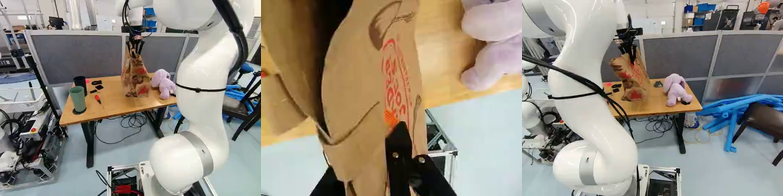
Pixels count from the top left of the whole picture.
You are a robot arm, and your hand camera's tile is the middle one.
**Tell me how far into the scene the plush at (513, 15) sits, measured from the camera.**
The camera is 30.8 centimetres from the plush at (513, 15).

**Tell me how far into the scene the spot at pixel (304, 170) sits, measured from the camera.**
The camera is 144.5 centimetres from the spot at pixel (304, 170).

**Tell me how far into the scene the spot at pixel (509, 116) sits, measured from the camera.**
The camera is 144.2 centimetres from the spot at pixel (509, 116).

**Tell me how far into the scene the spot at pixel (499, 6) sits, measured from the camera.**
The camera is 31.2 centimetres from the spot at pixel (499, 6).

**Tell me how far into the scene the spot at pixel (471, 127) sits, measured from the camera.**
The camera is 144.1 centimetres from the spot at pixel (471, 127).

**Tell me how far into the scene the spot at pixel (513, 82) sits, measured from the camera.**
The camera is 54.1 centimetres from the spot at pixel (513, 82).

